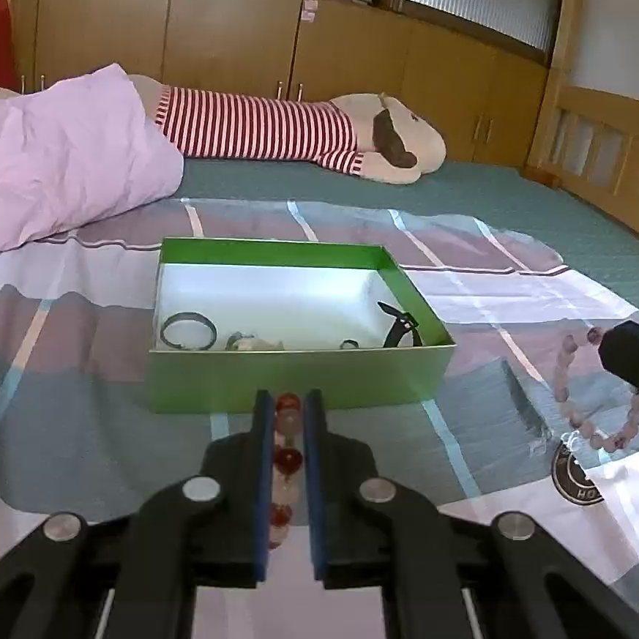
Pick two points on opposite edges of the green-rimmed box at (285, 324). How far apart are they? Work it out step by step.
Real size ≈ 29.8 cm
Edge pixels: (154, 324), (443, 324)
Apparent size = 443 - 154 = 289 px
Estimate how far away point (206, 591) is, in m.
0.240
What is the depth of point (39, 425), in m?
0.326
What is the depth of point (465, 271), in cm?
70.8
